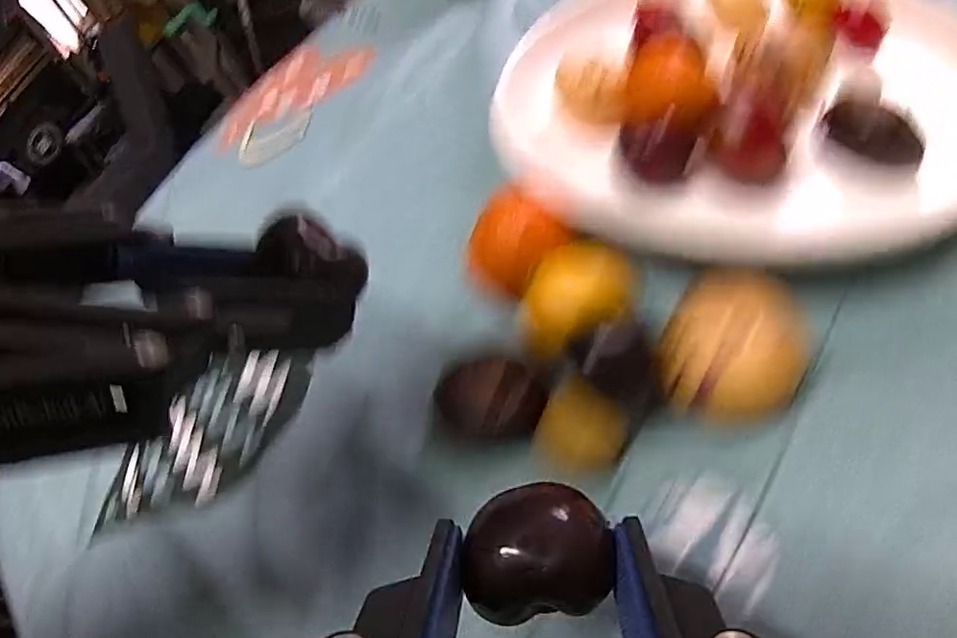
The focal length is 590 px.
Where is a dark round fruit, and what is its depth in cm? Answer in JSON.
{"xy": [536, 547], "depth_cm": 11.2}
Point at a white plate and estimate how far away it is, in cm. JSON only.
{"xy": [946, 65], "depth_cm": 21.0}
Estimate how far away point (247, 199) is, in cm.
34.8
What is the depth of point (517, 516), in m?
0.117
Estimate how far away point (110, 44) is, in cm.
134.7
